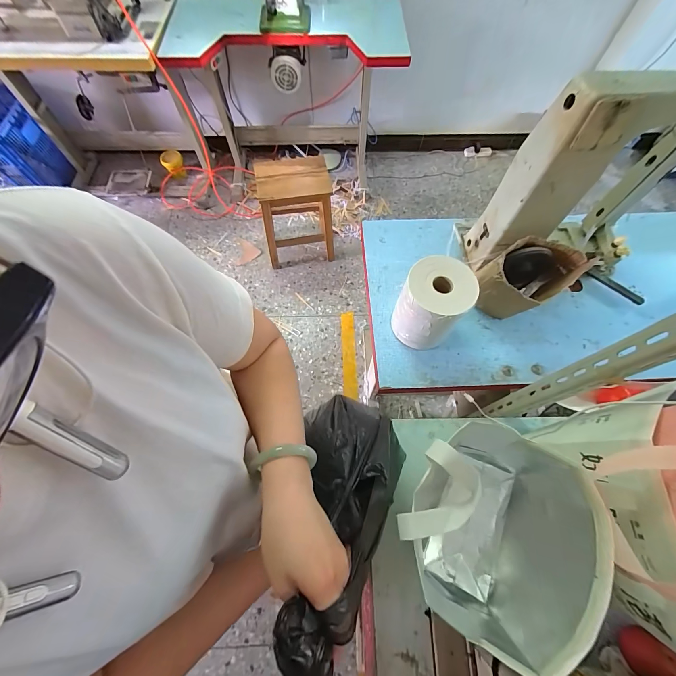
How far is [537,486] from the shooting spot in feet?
1.784

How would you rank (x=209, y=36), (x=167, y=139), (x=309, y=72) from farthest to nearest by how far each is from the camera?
(x=167, y=139), (x=309, y=72), (x=209, y=36)

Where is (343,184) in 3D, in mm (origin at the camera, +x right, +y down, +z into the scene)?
(34, -968, 1945)

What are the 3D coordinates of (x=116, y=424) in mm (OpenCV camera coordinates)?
(-142, 55, 198)

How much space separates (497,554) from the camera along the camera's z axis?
1.721 ft

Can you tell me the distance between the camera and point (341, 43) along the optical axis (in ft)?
4.199

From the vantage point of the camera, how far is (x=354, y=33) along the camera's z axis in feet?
5.140

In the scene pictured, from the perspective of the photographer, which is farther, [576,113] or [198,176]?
[198,176]

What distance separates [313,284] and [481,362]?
3.674 ft

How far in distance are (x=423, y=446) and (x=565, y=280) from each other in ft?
1.587

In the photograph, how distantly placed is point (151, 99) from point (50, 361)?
6.926 feet

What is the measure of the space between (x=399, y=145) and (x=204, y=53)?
4.221 ft

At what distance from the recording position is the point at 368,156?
210.6 cm

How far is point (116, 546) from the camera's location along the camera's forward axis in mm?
202

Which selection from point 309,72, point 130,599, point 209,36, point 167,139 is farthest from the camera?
point 167,139

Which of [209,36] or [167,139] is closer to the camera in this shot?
[209,36]

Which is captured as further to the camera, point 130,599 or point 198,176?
point 198,176

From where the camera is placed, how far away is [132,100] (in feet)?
5.398

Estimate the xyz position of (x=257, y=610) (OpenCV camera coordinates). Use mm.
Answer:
(-294, 992, 1122)

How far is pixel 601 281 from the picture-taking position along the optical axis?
79.3 centimetres

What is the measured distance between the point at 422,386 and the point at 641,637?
50.3 centimetres

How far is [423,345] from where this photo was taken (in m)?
0.686

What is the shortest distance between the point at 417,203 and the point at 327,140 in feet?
2.265
